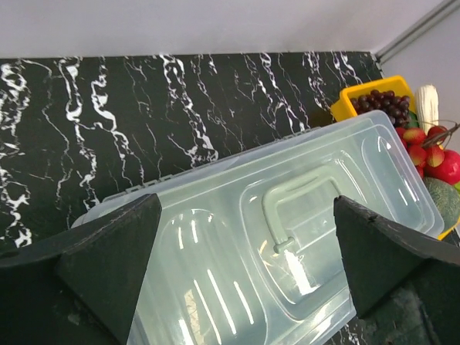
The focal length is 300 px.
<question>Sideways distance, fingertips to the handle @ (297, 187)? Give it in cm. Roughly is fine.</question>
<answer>Right: 5 cm.</answer>
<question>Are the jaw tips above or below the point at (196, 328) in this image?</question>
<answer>Above.</answer>
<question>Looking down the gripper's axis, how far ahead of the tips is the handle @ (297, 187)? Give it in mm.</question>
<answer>About 102 mm.</answer>
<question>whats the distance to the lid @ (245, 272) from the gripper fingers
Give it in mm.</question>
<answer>About 135 mm.</answer>
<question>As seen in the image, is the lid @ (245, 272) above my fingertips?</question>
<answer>No.</answer>
